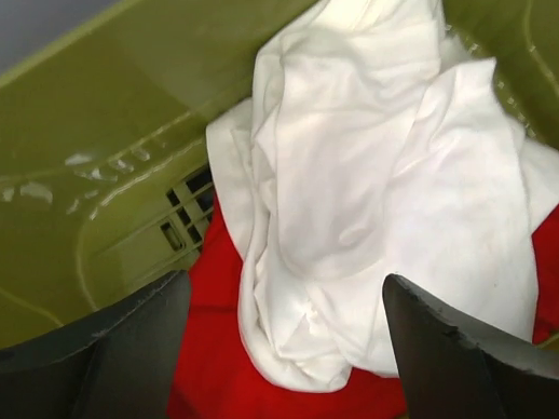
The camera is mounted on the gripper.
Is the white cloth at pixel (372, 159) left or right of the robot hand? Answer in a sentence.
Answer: I'm going with right.
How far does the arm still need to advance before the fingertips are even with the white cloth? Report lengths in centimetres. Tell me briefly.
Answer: 10.4 centimetres.
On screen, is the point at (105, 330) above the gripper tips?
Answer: No.
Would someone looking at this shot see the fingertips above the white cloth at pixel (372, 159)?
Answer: No.
